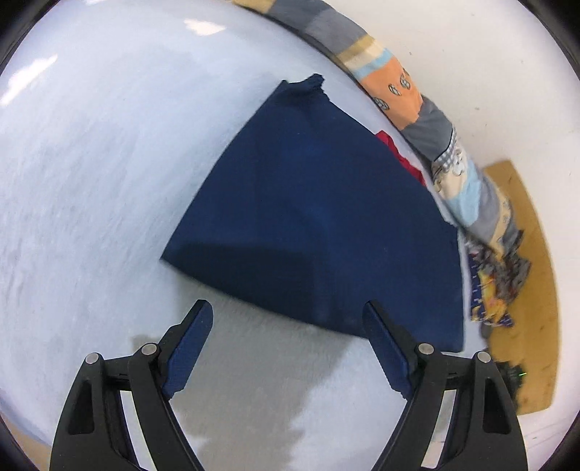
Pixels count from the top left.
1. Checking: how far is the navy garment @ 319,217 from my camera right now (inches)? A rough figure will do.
about 8 inches
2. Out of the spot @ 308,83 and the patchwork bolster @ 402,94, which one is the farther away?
the patchwork bolster
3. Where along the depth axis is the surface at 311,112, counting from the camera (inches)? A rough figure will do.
about 9 inches
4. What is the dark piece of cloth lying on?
It is lying on a smooth, pale, slightly shiny surface.
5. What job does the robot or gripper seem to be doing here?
It seems to be handling or folding a piece of cloth.
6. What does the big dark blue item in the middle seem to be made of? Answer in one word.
Fabric
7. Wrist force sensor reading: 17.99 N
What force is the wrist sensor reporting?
The wrist sensor is reporting a force of 17.99 N.
